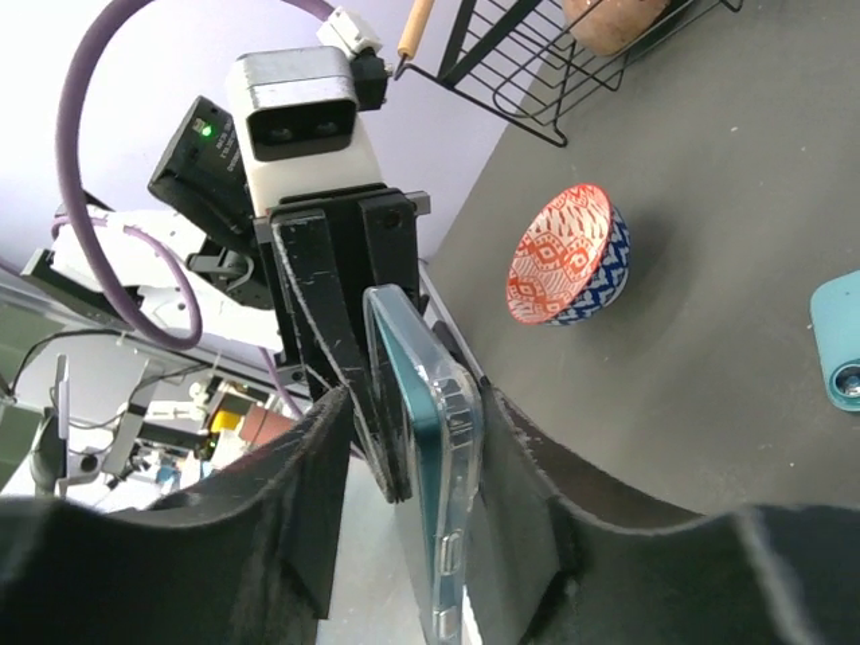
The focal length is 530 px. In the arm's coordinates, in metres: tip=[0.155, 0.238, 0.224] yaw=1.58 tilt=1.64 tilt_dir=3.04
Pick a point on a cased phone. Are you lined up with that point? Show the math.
Cased phone: pixel (437, 457)
Spot straight below the gripper: (828, 568)
Error right in the picture ≈ 0.006 m, after correcting for the viewing angle (in raw pixels, the point is left of the landing spot)
Error up in the picture ≈ -0.022 m, after correcting for the viewing angle (in raw pixels, the point is above the landing spot)
Picture right, in the arm's axes = (cos(yaw), sin(yaw)) = (cos(1.58), sin(1.58)) = (-0.009, 1.000)
Picture up, in the arm's axes = (-sin(yaw), cos(yaw)) = (-1.000, -0.009)
Move = error right * picture right + error up * picture up = 0.006 * (-0.009, 1.000) + (-0.022) * (-1.000, -0.009) = (0.022, 0.006) m
New position = tip + move = (0.155, 0.238) + (0.022, 0.006) = (0.177, 0.244) m
Length of the move = sqrt(0.022^2 + 0.006^2) = 0.023 m
Lined up (within 0.02 m)? 0.023 >= 0.02, so no
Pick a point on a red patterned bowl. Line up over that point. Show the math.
Red patterned bowl: pixel (565, 255)
Spot straight below the gripper: (828, 568)
Error right in the picture ≈ -0.057 m
Error up in the picture ≈ 0.284 m
Picture right, in the arm's axes = (cos(yaw), sin(yaw)) = (cos(1.58), sin(1.58)) = (-0.009, 1.000)
Picture up, in the arm's axes = (-sin(yaw), cos(yaw)) = (-1.000, -0.009)
Move = error right * picture right + error up * picture up = -0.057 * (-0.009, 1.000) + 0.284 * (-1.000, -0.009) = (-0.283, -0.060) m
New position = tip + move = (0.155, 0.238) + (-0.283, -0.060) = (-0.128, 0.178) m
Length of the move = sqrt((-0.283)^2 + (-0.060)^2) = 0.289 m
Lined up to begin with (within 0.02 m)? 0.289 >= 0.02, so no
